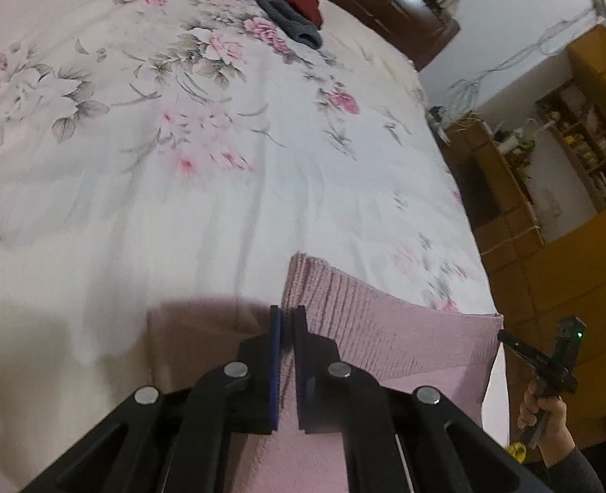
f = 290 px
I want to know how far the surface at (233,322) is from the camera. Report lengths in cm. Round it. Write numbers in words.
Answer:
twenty-five centimetres
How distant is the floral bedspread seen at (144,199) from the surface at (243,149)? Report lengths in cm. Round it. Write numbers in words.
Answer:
sixteen centimetres
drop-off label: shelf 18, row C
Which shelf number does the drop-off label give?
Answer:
The label gives shelf 18.
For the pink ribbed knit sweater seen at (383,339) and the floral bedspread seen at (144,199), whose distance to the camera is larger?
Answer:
the floral bedspread
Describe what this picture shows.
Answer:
A pink ribbed knit garment is held by two black grippers over a white sheet with a pink and grey flower print, with brown furniture and cables in the background.
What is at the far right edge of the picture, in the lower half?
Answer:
It is a hand holding a black gripper device.
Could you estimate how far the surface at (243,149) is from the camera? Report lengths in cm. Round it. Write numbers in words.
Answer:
thirty-five centimetres
